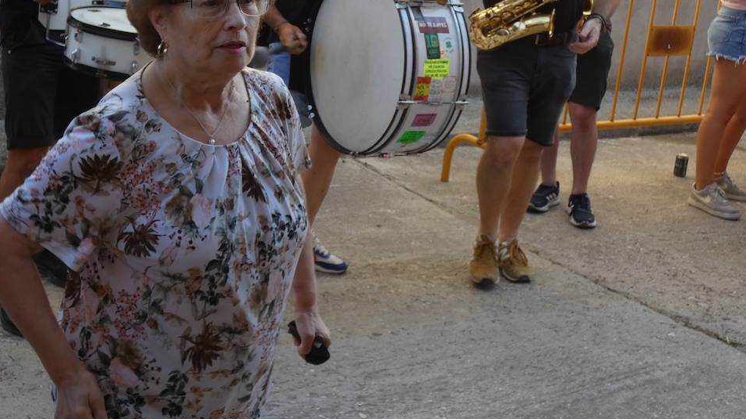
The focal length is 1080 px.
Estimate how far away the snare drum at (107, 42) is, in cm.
370.3
